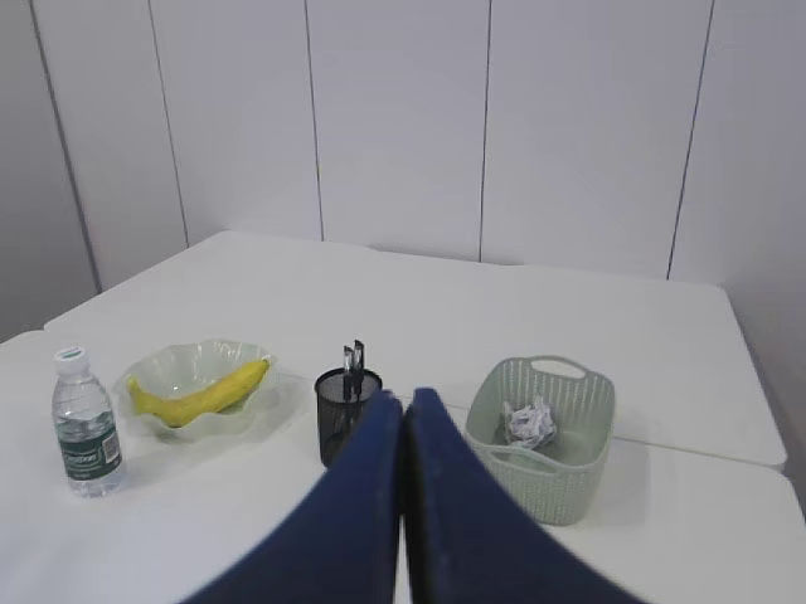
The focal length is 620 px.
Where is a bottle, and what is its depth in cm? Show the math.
Pixel: (82, 408)
Edge pixels: (68, 347), (100, 495)
Size in the image = sqrt((100 - 68)^2 + (495 - 347)^2) = 151 px
True size: about 17.8 cm
Distance = focal length * true size / size in the image = 620 * 17.8 / 151 = 73.1 cm
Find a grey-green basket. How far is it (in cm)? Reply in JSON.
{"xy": [552, 481], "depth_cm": 63.6}
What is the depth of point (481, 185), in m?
1.32
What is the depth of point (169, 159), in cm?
158.9
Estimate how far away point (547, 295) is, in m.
1.23
